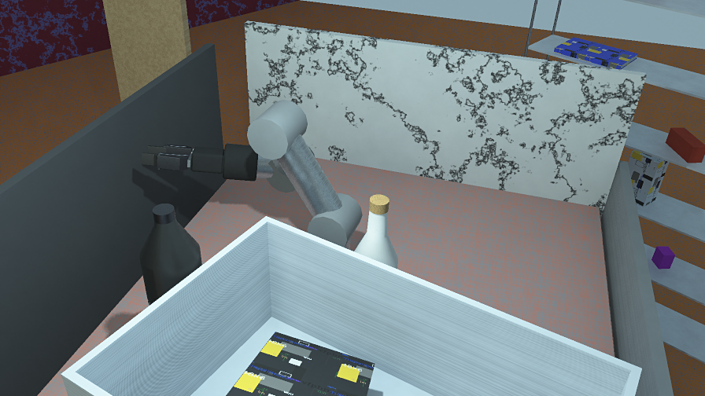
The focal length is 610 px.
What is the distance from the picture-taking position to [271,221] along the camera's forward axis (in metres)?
1.018

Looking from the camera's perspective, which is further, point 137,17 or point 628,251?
point 137,17

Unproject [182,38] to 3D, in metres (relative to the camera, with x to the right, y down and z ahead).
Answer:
(-0.540, -0.508, 1.949)

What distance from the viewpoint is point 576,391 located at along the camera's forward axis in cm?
84.2

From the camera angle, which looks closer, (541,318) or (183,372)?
(183,372)

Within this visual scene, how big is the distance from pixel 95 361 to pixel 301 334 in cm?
40.8

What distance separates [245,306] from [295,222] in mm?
377

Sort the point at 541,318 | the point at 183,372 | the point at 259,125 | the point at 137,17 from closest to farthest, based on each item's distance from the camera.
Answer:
the point at 183,372, the point at 259,125, the point at 541,318, the point at 137,17

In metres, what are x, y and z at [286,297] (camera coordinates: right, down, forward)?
(-0.116, 0.176, 1.085)

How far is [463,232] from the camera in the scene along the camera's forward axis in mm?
1385

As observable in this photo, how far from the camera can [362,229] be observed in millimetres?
1382

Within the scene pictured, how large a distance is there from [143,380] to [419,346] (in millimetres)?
412

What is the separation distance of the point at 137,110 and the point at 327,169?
0.506 meters

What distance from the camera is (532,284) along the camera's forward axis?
1.245 m

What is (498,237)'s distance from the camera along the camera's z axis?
137.5cm

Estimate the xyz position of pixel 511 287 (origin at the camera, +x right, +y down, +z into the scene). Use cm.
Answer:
(32.0, 18.1, 123.5)

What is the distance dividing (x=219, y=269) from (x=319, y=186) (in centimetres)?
25.8

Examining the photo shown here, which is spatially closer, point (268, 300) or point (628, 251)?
point (268, 300)

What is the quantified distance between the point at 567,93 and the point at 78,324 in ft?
3.755

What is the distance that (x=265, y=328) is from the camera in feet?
3.649

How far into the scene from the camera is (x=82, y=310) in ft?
4.032

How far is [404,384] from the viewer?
1.018 meters

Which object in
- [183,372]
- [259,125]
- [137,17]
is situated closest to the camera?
[183,372]
